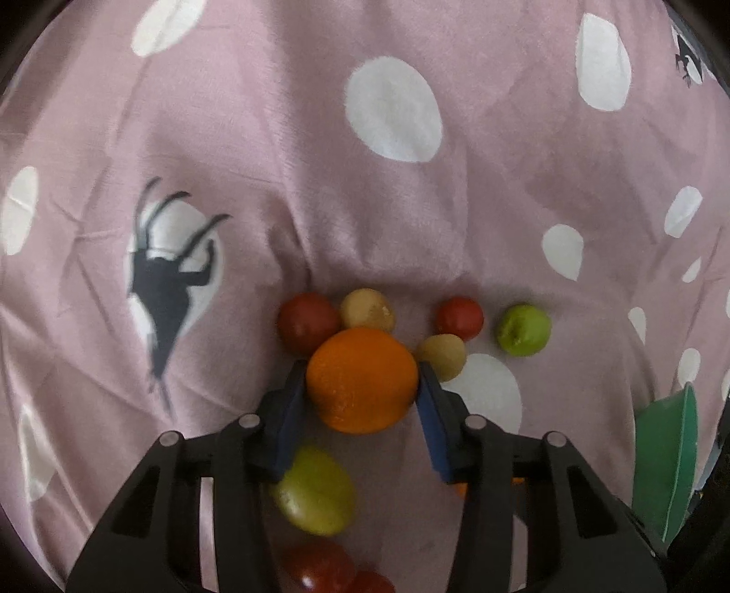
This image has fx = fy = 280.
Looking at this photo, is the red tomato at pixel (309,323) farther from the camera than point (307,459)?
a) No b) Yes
b) Yes
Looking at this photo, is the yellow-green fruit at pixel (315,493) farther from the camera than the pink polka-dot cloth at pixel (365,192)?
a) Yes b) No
b) No
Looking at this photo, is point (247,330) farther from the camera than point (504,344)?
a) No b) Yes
a) No
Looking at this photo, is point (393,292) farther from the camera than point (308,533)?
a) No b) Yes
b) Yes
